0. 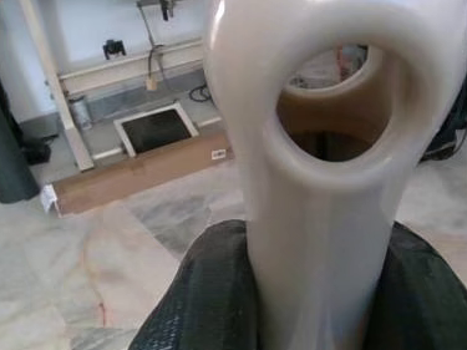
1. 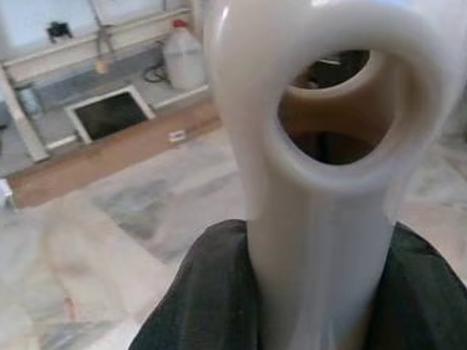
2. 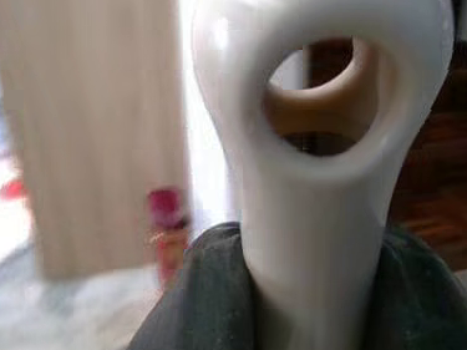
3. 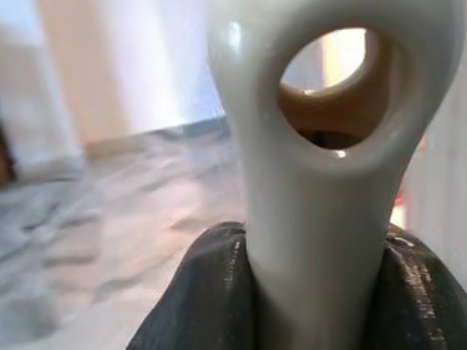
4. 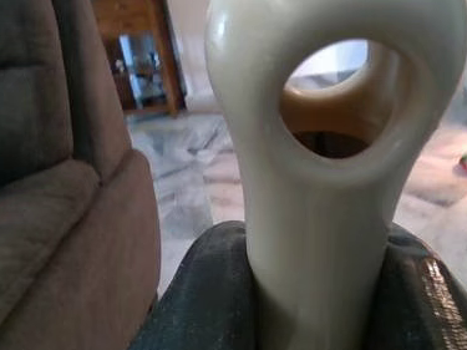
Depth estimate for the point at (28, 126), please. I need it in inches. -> 36
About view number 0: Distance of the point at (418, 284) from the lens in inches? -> 3
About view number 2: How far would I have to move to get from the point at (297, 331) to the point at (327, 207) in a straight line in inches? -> 1
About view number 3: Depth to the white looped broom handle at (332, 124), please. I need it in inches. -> 3
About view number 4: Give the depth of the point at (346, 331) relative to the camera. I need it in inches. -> 3
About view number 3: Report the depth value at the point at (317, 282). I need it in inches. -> 3
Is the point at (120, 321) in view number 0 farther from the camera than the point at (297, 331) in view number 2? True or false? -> True
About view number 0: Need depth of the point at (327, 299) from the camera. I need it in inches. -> 3
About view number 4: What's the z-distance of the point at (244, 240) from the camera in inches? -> 3
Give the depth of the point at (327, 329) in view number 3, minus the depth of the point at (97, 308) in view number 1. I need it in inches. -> -41
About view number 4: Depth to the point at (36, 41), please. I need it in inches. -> 36
